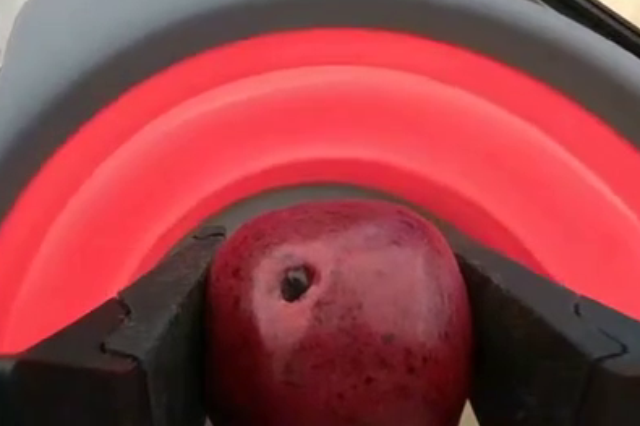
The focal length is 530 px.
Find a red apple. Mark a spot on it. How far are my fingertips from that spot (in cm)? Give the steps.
Where the fingertips would meet: at (326, 247), depth ~ 11.0 cm
Red apple: at (341, 321), depth ~ 7.5 cm
Forward = object depth - fingertip depth = 7.5 - 11.0 = -3.5 cm
Right of the fingertips ~ -0.1 cm
Down from the fingertips ~ 0.4 cm
Total distance = sqrt(forward**2 + right**2 + down**2) = sqrt((-3.5)**2 + (-0.1)**2 + 0.4**2) = 3.5 cm
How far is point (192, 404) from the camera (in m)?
0.079
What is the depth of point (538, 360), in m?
0.068
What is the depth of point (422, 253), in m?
0.082
